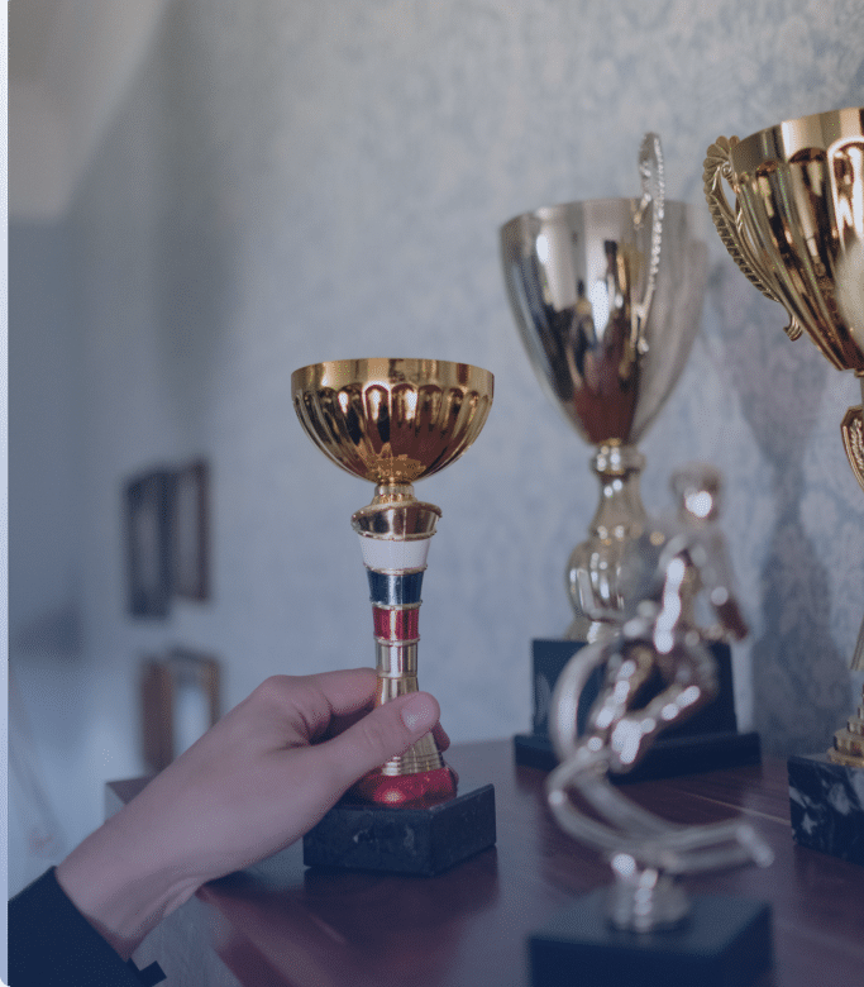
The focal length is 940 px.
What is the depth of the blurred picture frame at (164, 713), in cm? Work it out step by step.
Opposite edges: (151, 657), (155, 773)
Physical size ≈ 29.5 cm
Size in the image = √((155 - 151)² + (773 - 657)²) = 116 px
Depth = focal length · physical size / size in the image = 940 · 29.5 / 116 = 239.1 cm
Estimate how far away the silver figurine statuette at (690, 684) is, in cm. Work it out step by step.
Opposite edges: (711, 468), (632, 930)
Physical size ≈ 18.5 cm
Size in the image = √((711 - 632)² + (930 - 468)²) = 469 px
Depth = focal length · physical size / size in the image = 940 · 18.5 / 469 = 37.1 cm
